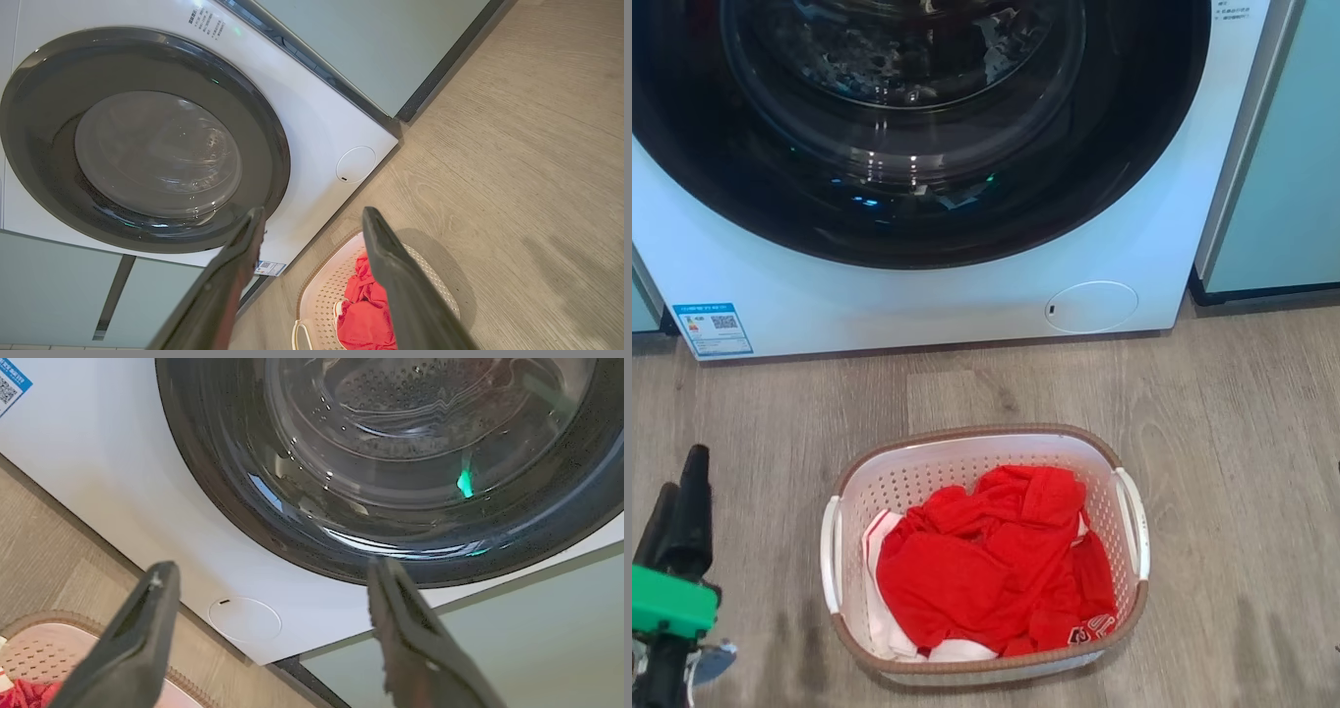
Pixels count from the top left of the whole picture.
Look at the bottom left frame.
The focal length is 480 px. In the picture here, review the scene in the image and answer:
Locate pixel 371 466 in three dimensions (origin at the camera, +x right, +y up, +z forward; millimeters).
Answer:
(65, 73, 526)

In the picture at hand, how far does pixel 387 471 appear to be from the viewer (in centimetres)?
52.9

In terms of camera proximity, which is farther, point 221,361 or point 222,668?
point 222,668

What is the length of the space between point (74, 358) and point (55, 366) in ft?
0.084

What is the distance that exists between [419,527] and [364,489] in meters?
0.074

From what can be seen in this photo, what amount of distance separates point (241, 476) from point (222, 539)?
5.23 inches

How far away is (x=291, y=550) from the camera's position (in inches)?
21.74

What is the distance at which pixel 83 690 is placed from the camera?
0.077 metres

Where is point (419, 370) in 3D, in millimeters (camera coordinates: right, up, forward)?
(104, 159, 464)

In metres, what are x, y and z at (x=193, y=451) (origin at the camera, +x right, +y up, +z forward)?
(-0.121, 0.083, 0.480)

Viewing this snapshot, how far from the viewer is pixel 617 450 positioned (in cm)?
44.9

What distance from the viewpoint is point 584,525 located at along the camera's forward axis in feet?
1.633

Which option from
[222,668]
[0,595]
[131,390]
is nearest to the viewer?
[131,390]

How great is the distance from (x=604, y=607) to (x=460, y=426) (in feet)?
1.191

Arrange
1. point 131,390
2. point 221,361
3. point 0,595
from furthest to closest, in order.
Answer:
point 0,595 → point 131,390 → point 221,361

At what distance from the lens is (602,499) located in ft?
1.567

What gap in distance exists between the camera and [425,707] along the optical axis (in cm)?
7.7

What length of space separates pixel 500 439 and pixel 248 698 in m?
0.564

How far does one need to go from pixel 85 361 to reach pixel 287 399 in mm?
206

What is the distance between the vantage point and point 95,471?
55.4 centimetres

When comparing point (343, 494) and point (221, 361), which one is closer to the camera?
point (221, 361)

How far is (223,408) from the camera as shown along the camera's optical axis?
1.500 ft

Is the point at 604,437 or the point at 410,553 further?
the point at 410,553
